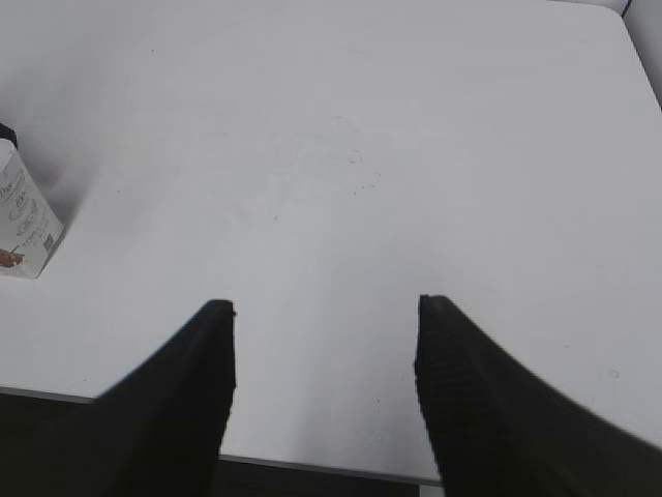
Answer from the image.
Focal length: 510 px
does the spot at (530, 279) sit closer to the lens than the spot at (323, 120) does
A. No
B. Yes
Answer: B.
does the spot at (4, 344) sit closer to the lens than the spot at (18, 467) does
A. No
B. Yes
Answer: A.
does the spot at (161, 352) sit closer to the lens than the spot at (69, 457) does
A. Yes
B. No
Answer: B.
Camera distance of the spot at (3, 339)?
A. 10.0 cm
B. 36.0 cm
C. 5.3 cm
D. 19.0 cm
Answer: B.
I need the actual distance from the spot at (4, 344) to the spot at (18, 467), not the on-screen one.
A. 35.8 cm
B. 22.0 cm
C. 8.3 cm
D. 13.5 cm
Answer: A.
